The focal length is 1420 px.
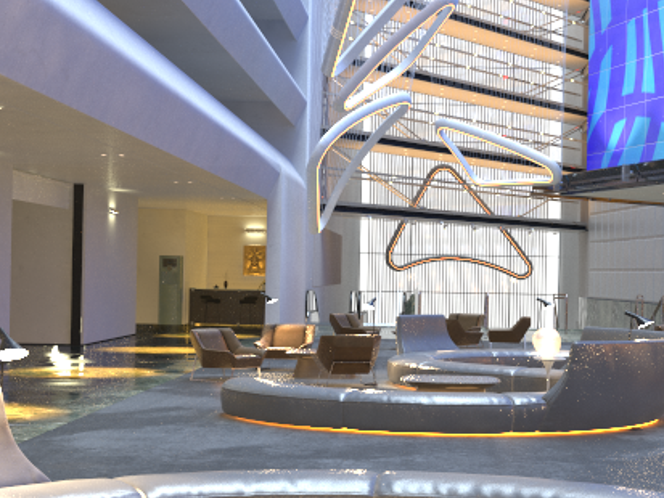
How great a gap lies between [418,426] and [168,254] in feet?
96.7

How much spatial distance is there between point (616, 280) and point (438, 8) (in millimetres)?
27117

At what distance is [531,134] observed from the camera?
5962cm

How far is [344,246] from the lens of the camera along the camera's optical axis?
63559mm

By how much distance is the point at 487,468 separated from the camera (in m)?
12.1

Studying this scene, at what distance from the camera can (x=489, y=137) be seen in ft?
139

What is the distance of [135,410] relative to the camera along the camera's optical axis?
16743 mm

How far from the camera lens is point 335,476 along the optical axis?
8.64m

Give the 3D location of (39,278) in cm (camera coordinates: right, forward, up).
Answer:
(-619, 3080, -64)

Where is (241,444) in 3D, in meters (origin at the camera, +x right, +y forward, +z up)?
(-0.85, 13.62, -1.86)

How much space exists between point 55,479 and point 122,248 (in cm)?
2345

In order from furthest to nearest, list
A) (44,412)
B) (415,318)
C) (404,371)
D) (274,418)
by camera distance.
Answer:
(415,318) > (404,371) > (44,412) > (274,418)

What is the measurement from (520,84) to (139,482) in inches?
2044

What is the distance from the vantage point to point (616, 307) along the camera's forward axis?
190 feet

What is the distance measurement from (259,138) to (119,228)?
3.93 meters

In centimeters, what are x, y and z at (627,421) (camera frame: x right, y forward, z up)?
(318, 1513, -186)

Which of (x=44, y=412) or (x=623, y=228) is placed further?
(x=623, y=228)

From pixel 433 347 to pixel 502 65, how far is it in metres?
36.3

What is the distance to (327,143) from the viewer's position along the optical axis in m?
36.5

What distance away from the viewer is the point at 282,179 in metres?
35.9

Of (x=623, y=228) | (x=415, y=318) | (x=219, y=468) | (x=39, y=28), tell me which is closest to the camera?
(x=219, y=468)

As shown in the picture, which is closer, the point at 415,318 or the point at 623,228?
the point at 415,318

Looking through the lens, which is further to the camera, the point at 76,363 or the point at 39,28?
the point at 76,363
